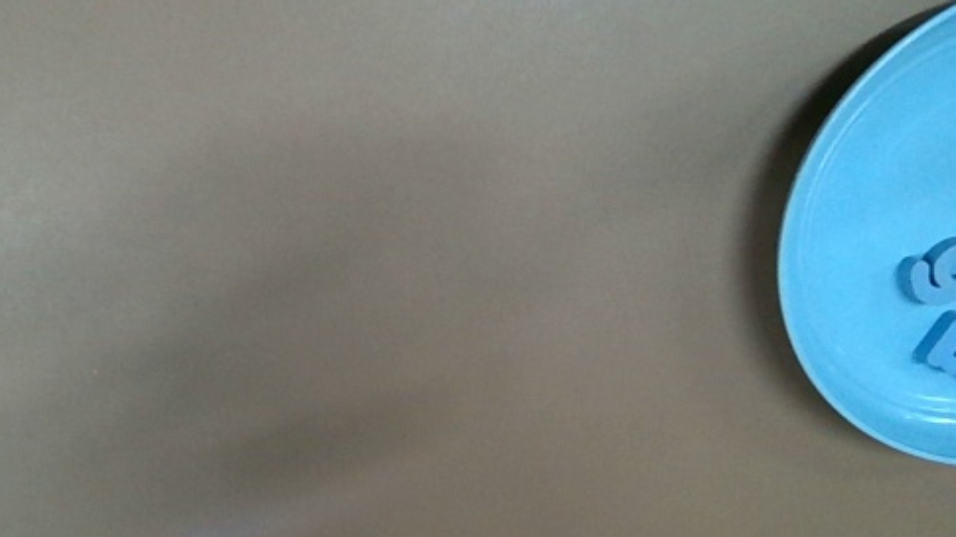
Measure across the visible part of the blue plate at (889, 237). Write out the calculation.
Physical size: about 15.9 cm
Edges: (887, 54), (887, 443)
Size in the image = 443 - 54 = 389 px
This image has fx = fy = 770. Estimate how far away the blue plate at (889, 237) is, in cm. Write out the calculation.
Depth = focal length * physical size / size in the image = 770 * 15.9 / 389 = 31.5 cm
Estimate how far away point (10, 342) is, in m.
0.352
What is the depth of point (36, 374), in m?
0.356
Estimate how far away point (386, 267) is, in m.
0.333
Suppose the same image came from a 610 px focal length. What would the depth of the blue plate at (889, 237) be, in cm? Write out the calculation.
Depth = focal length * physical size / size in the image = 610 * 15.9 / 389 = 24.9 cm
